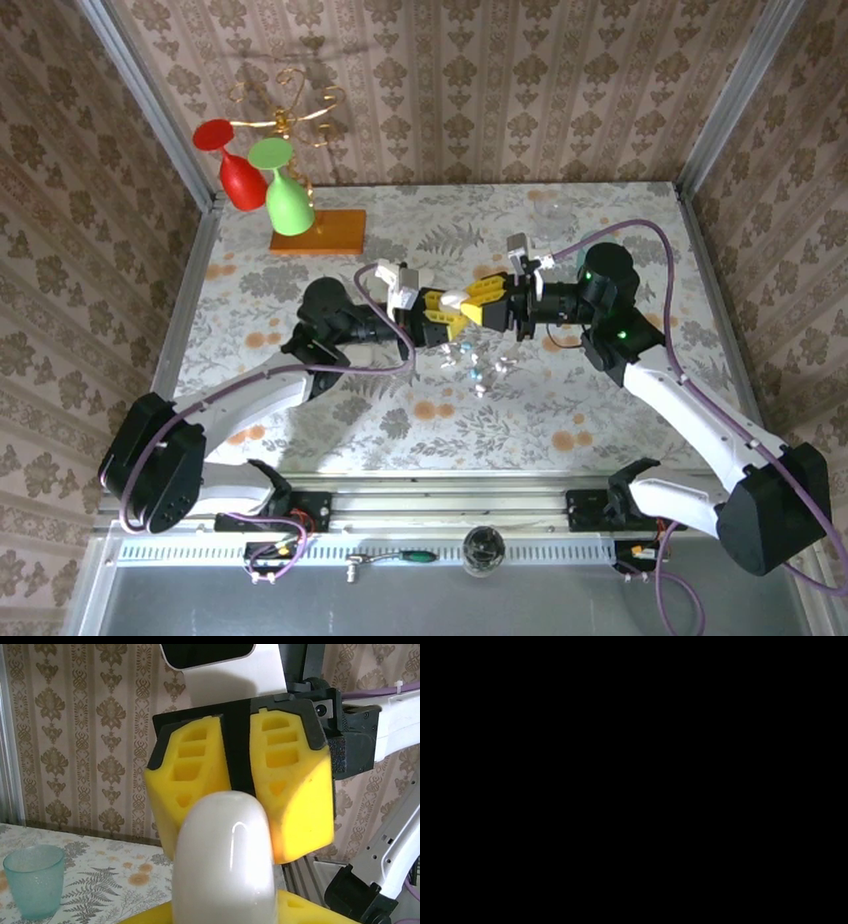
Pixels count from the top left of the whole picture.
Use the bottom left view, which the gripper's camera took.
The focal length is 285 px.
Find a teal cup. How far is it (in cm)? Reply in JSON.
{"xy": [34, 879], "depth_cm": 40.2}
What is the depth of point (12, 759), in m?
0.68
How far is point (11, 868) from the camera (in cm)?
41.2
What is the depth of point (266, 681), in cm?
14.2
